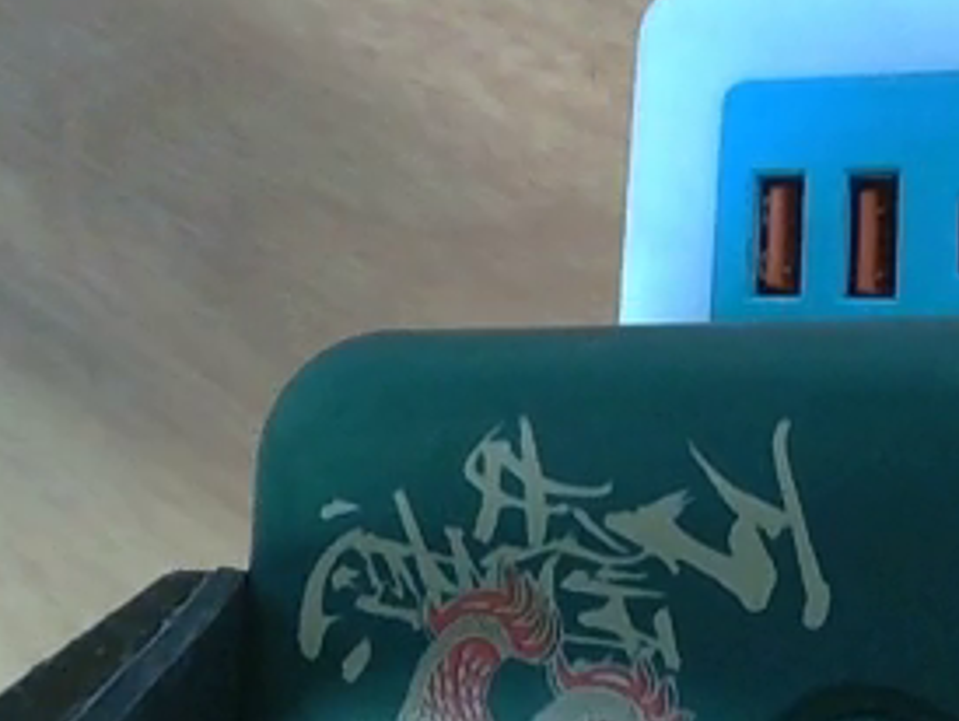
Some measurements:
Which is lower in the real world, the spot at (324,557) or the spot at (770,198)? The spot at (770,198).
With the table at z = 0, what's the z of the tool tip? About 0.073 metres.
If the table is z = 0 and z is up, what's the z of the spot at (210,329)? About 0.000 metres.
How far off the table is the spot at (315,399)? About 0.091 metres.
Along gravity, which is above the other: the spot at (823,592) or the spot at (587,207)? The spot at (823,592).
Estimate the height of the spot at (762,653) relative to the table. About 0.091 metres.
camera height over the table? About 0.168 metres.
